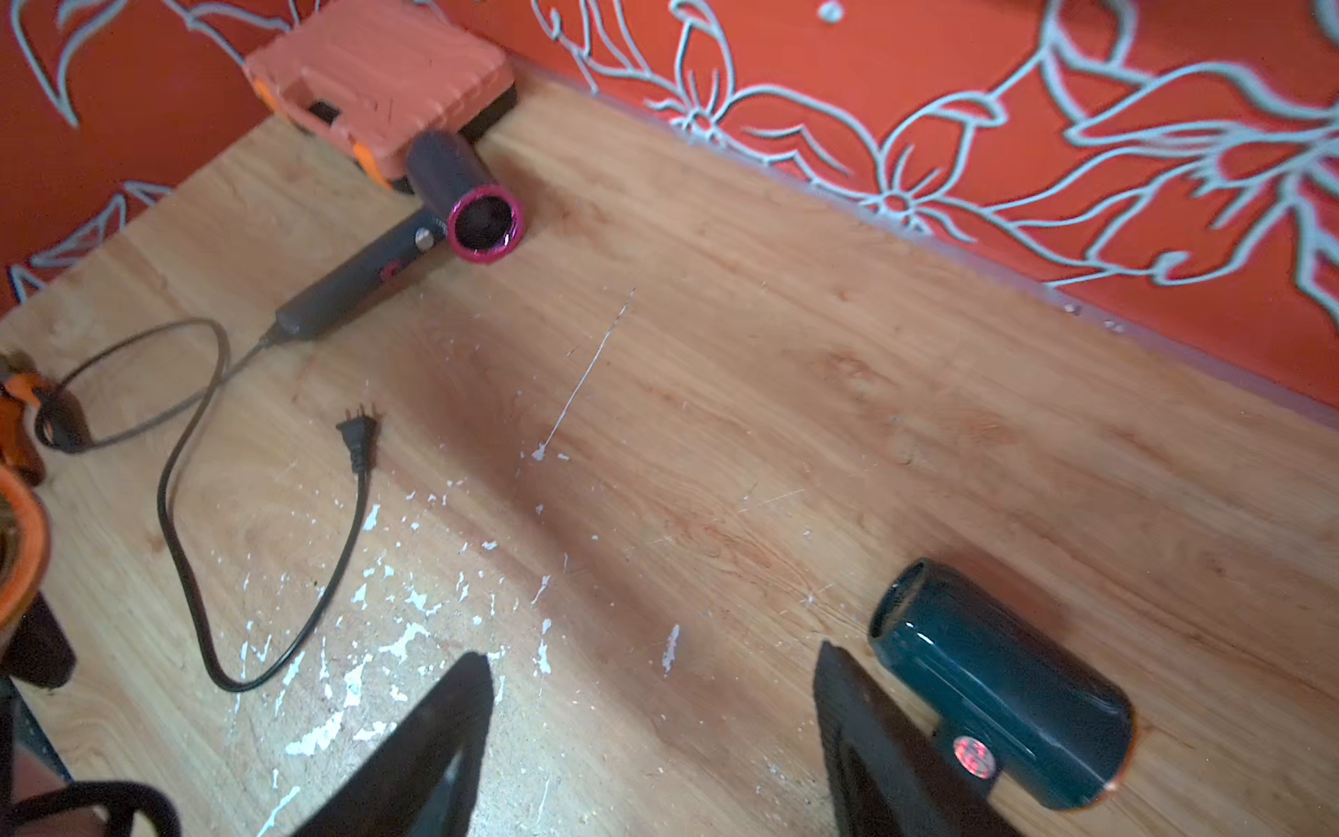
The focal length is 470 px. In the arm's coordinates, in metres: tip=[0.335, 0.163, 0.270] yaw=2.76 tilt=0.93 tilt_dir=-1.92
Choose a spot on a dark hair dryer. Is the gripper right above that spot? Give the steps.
Dark hair dryer: pixel (1034, 716)
Spot straight below the gripper: (673, 664)
Error right in the image: about 0.192 m
Error up in the image: about -0.021 m
Image right, in the arm's axes = (cos(yaw), sin(yaw)) = (cos(2.76), sin(2.76)) = (-0.928, 0.372)
Image up, in the arm's axes = (-sin(yaw), cos(yaw)) = (-0.372, -0.928)
Move = error right * image right + error up * image up = 0.192 * (-0.928, 0.372) + (-0.021) * (-0.372, -0.928) = (-0.170, 0.091) m
Goal = tip + move = (0.335, 0.163) + (-0.170, 0.091) = (0.165, 0.254) m
Distance to move = sqrt((-0.170)^2 + 0.091^2) = 0.193 m
Lined up (within 0.02 m)? 0.193 >= 0.02, so no
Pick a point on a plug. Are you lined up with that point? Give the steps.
Plug: pixel (356, 428)
Spot straight below the gripper: (673, 664)
Error right in the image: about -0.265 m
Error up in the image: about 0.164 m
Image right, in the arm's axes = (cos(yaw), sin(yaw)) = (cos(2.76), sin(2.76)) = (-0.928, 0.372)
Image up, in the arm's axes = (-sin(yaw), cos(yaw)) = (-0.372, -0.928)
Move = error right * image right + error up * image up = -0.265 * (-0.928, 0.372) + 0.164 * (-0.372, -0.928) = (0.185, -0.251) m
Goal = tip + move = (0.335, 0.163) + (0.185, -0.251) = (0.520, -0.088) m
Distance to move = sqrt(0.185^2 + (-0.251)^2) = 0.312 m
Lined up (within 0.02 m)? 0.312 >= 0.02, so no
